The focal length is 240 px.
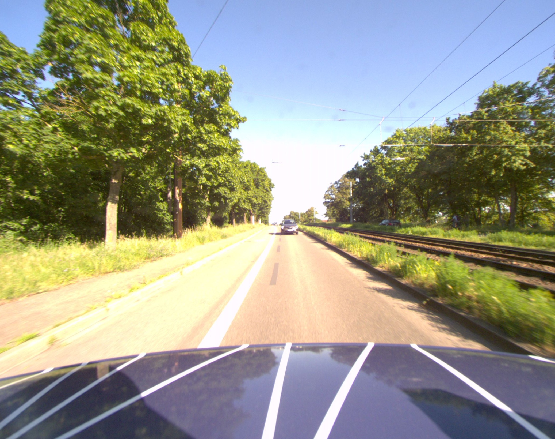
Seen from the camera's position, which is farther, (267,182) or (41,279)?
(267,182)

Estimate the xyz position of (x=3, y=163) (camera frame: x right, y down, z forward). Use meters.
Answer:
(-12.08, -2.47, 11.46)

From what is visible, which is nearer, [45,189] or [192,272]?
[192,272]

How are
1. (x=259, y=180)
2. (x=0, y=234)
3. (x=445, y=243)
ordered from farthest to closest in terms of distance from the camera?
(x=259, y=180) → (x=445, y=243) → (x=0, y=234)

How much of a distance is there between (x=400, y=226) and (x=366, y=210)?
1859 inches

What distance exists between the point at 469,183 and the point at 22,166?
28.5 m

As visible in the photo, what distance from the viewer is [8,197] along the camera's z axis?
11603 mm

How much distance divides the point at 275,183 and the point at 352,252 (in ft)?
115

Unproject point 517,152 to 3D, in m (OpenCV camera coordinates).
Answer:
(15.30, -4.23, 14.70)

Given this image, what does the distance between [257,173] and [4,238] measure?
115ft

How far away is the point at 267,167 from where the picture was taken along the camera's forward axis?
44.3m

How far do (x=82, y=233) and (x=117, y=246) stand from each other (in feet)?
19.0

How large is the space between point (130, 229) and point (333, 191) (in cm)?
5561

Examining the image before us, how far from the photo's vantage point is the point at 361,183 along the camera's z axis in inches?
1631

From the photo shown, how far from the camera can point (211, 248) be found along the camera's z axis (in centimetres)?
1412

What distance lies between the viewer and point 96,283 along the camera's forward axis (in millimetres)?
6602

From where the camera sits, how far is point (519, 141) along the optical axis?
1548 centimetres

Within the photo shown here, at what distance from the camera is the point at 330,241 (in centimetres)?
1435

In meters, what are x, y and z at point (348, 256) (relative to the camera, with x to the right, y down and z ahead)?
(2.80, 1.43, 9.33)

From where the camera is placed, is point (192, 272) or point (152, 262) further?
point (152, 262)

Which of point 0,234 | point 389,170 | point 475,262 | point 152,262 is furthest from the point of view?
point 389,170

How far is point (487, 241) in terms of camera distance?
12141mm

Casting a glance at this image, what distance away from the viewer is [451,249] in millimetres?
10996
